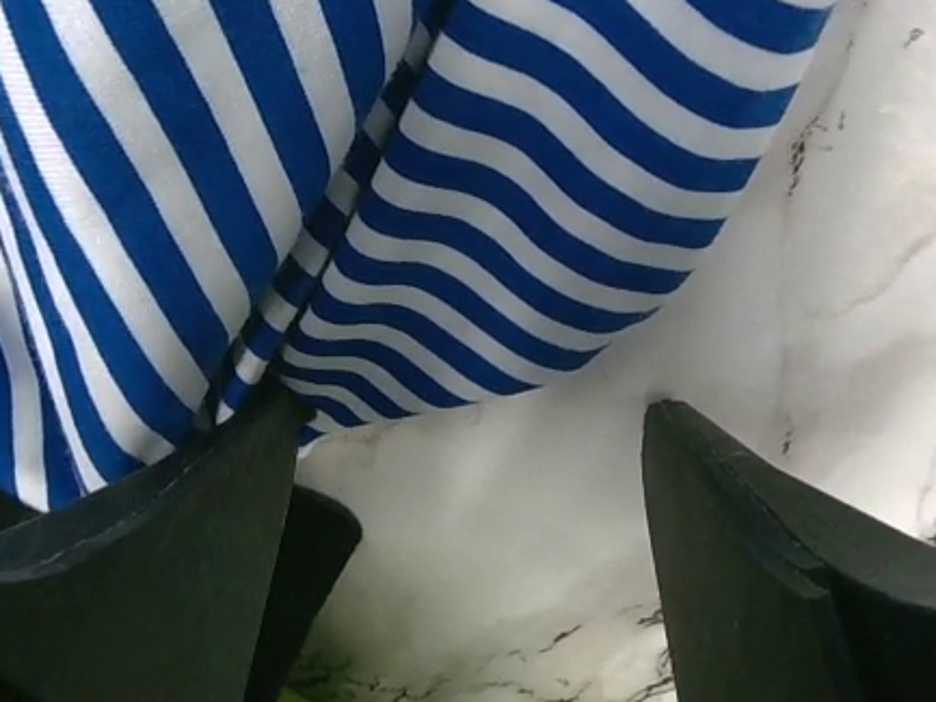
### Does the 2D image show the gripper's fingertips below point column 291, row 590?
no

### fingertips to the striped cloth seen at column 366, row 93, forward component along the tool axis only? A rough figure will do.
approximately 7 millimetres

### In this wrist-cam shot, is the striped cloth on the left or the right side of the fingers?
left

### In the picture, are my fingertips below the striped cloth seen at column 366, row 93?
yes

